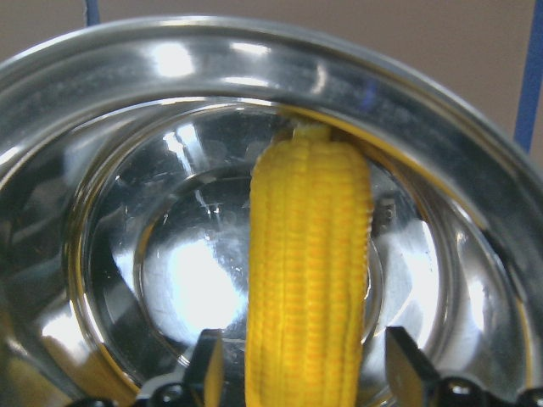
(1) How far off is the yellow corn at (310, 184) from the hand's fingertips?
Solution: 66 mm in a straight line.
